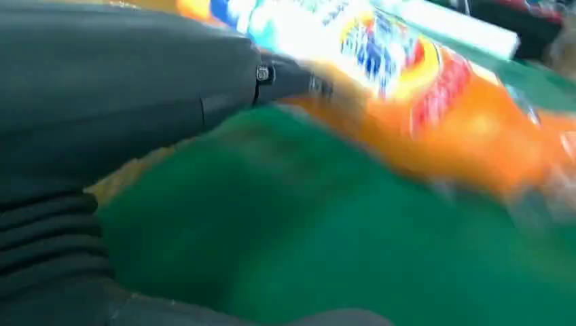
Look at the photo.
Need depth of the point at (443, 33) from the camera. Give it in meters. 0.674 m
